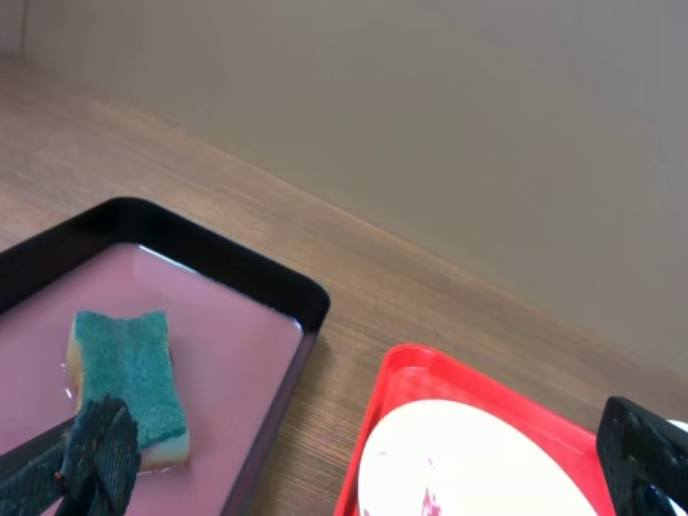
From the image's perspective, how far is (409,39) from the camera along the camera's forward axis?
0.518 metres

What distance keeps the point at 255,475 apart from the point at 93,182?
322 millimetres

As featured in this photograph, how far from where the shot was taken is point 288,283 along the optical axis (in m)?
0.379

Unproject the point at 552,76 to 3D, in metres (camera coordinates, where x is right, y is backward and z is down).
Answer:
(0.232, -0.503, -0.202)

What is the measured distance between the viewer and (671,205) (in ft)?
1.754

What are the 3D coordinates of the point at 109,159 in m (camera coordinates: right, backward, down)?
(-0.238, -0.486, -0.100)

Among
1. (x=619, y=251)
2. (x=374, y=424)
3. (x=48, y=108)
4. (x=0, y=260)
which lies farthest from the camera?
(x=619, y=251)

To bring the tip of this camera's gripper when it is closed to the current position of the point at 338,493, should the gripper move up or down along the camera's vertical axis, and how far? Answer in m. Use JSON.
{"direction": "down", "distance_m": 0.107}

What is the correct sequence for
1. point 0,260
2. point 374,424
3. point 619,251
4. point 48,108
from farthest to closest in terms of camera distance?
point 619,251
point 48,108
point 374,424
point 0,260

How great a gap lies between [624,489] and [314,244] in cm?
43.9

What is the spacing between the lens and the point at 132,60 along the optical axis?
0.592 meters

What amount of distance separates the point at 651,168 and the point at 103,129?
0.628 metres

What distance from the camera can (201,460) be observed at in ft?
0.850

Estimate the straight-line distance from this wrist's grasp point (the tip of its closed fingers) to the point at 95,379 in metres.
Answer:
0.199

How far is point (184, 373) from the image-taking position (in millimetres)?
304

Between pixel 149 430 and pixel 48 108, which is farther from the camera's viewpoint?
pixel 48 108

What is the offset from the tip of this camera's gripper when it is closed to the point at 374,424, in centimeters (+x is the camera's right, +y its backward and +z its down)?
(1.8, -22.8, 8.3)

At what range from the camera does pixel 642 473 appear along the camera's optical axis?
78mm

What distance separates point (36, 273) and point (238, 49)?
1.214ft

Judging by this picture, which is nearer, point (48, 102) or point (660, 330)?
point (48, 102)

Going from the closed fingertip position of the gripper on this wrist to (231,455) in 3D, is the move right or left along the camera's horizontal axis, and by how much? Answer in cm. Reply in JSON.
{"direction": "left", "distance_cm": 6.8}

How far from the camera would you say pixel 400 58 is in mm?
528

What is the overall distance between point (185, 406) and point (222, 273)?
0.420ft

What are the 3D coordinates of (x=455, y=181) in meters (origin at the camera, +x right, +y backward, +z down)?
(0.139, -0.576, -0.096)

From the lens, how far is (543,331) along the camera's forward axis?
0.563 m

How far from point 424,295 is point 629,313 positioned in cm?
31.0

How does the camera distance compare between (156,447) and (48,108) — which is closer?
(156,447)
